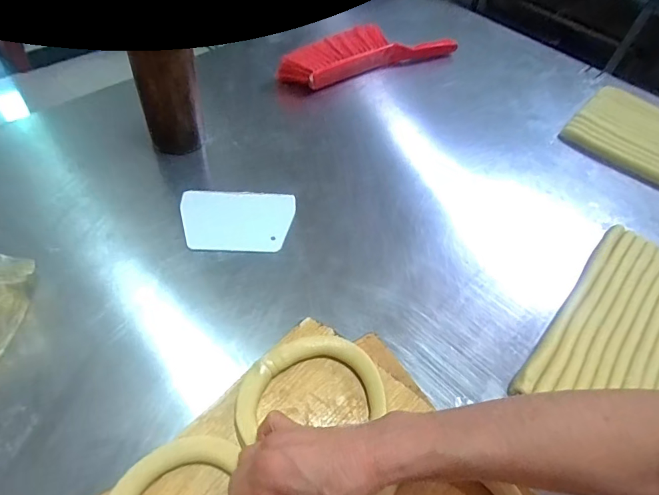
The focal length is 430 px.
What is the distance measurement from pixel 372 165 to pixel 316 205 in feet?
0.429

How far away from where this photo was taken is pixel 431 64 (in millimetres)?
919

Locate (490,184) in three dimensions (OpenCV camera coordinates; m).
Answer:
(0.271, -0.106, 0.721)

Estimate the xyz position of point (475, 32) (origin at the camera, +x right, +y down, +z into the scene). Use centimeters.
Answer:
(34.2, -50.4, 100.5)

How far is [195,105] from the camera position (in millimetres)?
611

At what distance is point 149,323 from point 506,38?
0.994 metres

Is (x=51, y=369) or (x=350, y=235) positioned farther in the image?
(x=350, y=235)

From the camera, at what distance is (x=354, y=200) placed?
2.054 feet

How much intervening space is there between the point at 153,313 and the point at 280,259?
15.9 centimetres

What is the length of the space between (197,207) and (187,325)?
0.555 feet

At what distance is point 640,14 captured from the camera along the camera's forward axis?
4.568 feet

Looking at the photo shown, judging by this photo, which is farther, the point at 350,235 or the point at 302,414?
the point at 350,235

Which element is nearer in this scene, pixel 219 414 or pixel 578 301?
pixel 219 414

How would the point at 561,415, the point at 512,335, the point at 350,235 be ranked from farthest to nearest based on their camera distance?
the point at 350,235 → the point at 512,335 → the point at 561,415

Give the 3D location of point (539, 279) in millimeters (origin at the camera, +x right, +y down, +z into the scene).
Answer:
(325, 50, 664)

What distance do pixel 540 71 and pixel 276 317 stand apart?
815 millimetres

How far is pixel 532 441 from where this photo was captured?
27.3cm

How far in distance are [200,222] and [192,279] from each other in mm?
85

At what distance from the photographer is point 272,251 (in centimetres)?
54.7

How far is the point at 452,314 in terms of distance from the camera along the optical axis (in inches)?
20.56

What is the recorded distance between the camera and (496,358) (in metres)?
0.490

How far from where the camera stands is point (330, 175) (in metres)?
0.654

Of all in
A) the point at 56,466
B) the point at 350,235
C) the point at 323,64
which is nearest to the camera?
the point at 56,466
